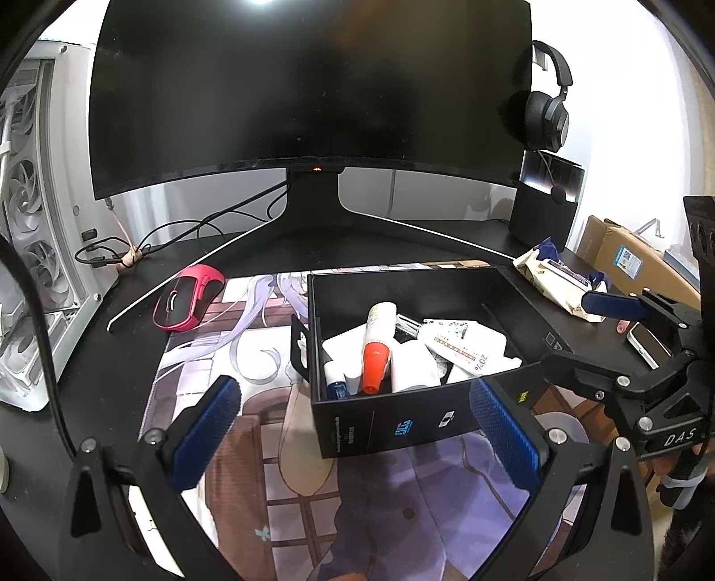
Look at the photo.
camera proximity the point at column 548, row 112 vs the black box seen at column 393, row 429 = black box seen at column 393, row 429
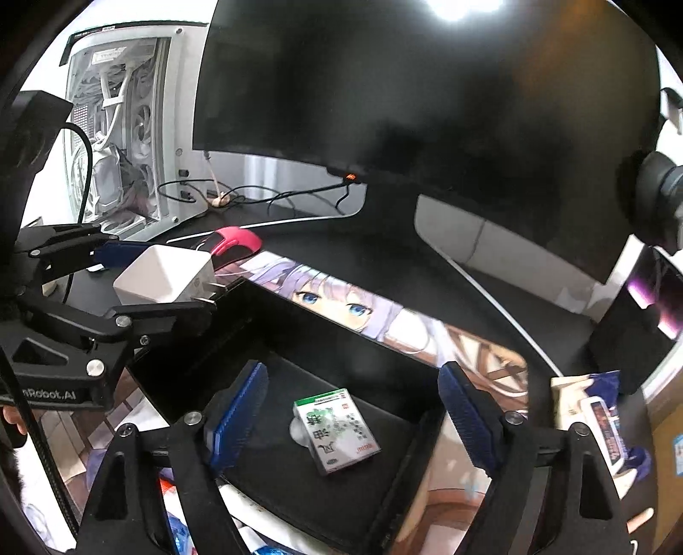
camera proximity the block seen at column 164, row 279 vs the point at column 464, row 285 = block seen at column 164, row 279
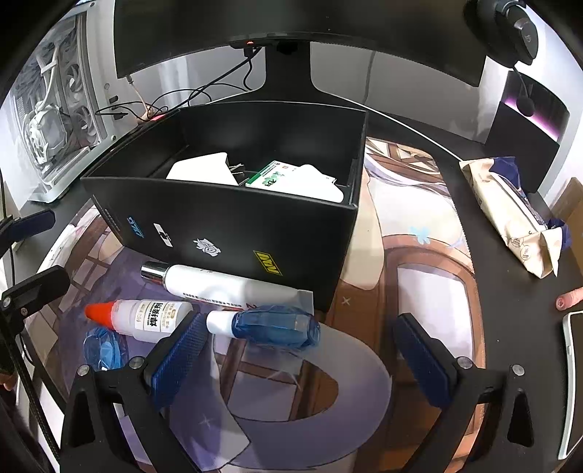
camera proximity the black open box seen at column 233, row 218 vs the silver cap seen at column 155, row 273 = black open box
